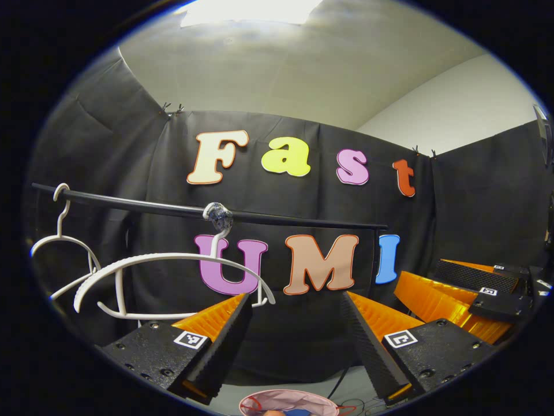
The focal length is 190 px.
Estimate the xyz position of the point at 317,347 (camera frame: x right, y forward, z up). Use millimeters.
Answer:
(154, 579, -699)

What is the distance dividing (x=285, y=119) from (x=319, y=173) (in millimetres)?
356

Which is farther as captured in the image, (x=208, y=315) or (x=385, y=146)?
(x=385, y=146)

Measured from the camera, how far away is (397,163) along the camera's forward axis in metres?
0.75

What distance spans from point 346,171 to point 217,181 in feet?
1.67

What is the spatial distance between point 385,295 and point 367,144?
79.2 cm

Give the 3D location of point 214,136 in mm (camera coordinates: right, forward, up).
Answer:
(-284, 739, 359)

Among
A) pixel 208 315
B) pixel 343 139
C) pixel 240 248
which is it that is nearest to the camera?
pixel 208 315

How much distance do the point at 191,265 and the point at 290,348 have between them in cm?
56.0

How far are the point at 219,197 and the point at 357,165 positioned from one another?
57.3 centimetres

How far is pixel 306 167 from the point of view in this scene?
0.68 metres

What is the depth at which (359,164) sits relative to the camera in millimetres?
706

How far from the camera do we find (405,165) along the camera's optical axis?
29.78 inches

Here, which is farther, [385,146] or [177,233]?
[385,146]

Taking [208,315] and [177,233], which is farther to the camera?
[177,233]

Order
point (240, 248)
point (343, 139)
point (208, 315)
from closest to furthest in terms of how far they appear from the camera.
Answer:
point (208, 315)
point (240, 248)
point (343, 139)

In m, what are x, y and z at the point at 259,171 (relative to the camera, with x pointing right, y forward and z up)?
(-0.068, 0.678, 0.156)

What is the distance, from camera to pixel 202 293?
1.795ft

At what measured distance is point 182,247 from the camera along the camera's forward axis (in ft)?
1.95

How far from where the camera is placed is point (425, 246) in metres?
0.63

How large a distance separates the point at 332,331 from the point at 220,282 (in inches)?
21.16

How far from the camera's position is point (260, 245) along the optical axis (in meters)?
0.59

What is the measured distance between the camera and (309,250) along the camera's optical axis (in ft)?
1.97
